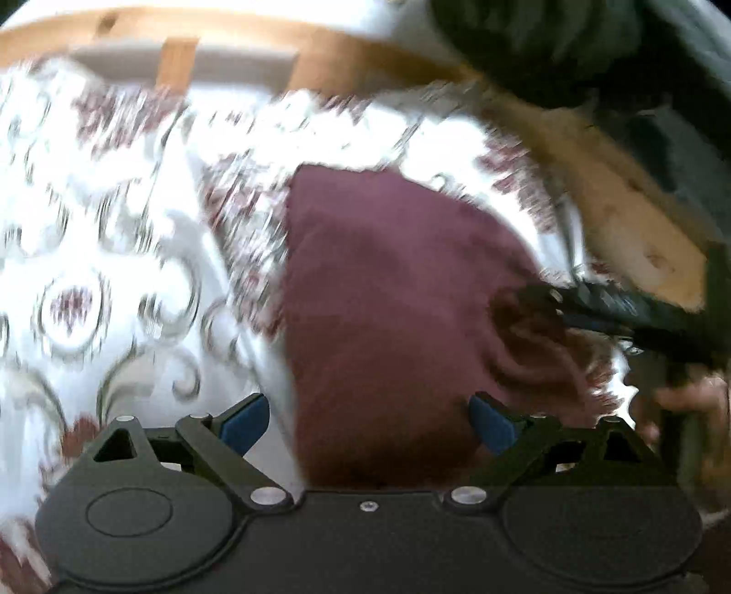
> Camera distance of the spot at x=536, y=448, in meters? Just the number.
0.075
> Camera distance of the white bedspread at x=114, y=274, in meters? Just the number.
0.190
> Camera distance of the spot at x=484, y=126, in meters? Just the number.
0.391
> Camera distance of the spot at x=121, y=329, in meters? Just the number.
0.172
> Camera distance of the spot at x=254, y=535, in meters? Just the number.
0.047
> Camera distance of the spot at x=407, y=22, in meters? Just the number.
0.430
